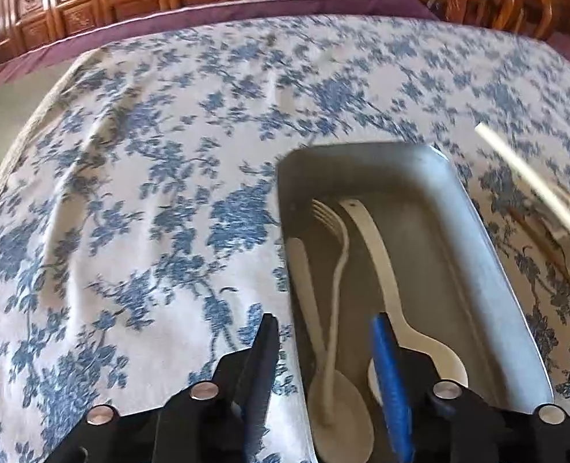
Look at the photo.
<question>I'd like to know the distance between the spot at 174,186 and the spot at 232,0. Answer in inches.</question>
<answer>41.8 inches</answer>
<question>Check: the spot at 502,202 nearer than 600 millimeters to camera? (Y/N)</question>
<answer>Y</answer>
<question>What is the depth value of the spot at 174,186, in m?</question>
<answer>0.299 meters</answer>
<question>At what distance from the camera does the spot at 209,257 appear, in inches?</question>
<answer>9.9 inches</answer>
